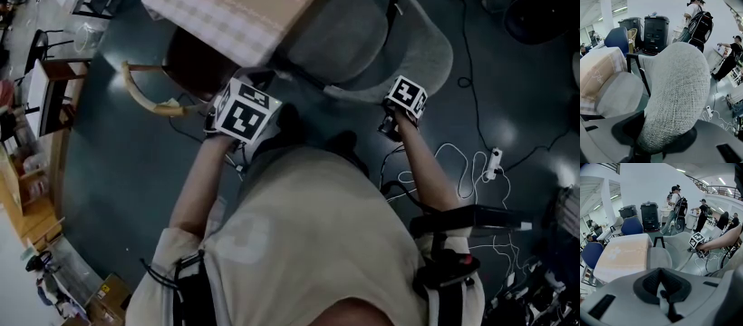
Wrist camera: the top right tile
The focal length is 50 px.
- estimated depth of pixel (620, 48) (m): 0.61
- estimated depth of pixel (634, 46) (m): 1.32
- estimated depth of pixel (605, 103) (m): 0.26
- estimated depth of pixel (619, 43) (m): 0.56
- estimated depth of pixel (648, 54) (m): 1.51
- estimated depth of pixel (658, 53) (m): 1.48
